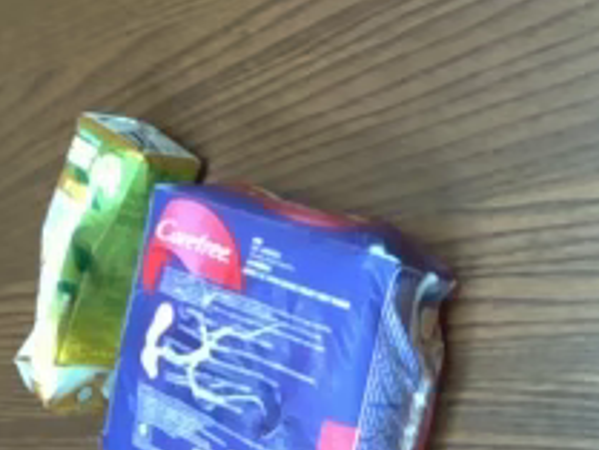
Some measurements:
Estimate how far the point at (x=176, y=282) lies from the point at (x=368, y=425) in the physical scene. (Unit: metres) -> About 0.100 m.
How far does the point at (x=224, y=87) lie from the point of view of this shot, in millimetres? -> About 448 mm.
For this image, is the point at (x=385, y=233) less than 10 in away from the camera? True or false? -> False.
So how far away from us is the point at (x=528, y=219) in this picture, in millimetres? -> About 355 mm.
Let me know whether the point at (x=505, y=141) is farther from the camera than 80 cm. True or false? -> False.
